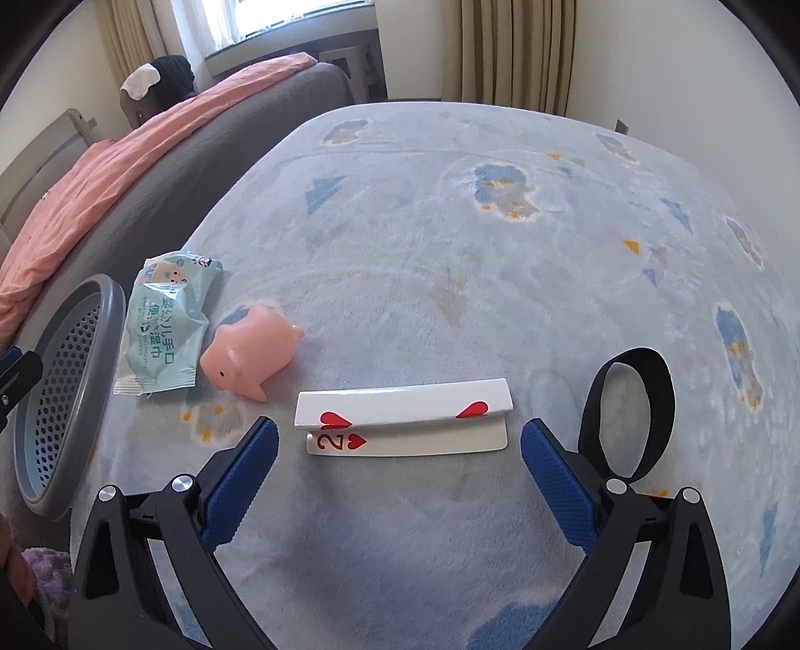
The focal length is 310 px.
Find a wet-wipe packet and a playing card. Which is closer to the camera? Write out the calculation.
Wet-wipe packet: pixel (165, 321), depth ≈ 13.7 cm
Playing card: pixel (329, 411), depth ≈ 11.5 cm
Comparison: 11.5 < 13.7
Closer: playing card
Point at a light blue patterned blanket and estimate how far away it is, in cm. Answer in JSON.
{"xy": [431, 242], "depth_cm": 18.2}
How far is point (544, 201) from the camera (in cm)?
20.0
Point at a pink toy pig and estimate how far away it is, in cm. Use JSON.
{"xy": [248, 350], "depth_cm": 11.9}
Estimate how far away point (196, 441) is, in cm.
12.7
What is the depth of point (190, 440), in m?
0.13
